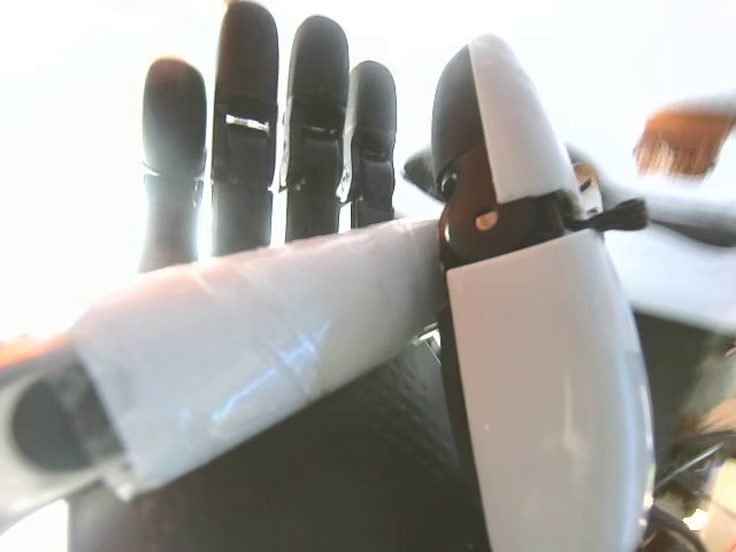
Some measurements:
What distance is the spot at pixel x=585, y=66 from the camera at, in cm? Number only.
18.1

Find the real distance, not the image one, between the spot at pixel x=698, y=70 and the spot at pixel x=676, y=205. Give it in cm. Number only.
14.3

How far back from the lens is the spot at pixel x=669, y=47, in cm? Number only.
15.4

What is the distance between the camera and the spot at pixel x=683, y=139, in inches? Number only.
7.0

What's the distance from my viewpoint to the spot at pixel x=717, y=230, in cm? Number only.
25.6

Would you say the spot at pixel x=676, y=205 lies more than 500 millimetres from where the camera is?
No.

